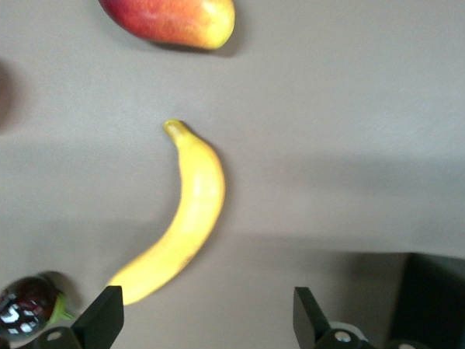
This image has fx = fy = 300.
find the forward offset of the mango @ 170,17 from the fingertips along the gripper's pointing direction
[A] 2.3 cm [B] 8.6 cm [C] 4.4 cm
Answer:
[B] 8.6 cm
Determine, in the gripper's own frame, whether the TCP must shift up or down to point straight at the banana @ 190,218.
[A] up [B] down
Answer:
[A] up
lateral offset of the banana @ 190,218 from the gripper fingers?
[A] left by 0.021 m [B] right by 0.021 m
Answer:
[A] left by 0.021 m
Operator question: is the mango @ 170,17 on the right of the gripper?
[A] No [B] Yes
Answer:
[A] No
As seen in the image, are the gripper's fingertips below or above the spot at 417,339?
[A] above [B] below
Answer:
[A] above
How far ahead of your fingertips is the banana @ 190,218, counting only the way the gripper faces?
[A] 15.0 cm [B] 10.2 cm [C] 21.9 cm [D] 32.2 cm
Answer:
[B] 10.2 cm
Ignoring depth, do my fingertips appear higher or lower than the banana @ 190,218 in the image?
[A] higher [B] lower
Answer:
[B] lower
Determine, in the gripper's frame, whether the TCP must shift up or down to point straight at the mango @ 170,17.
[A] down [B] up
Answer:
[B] up
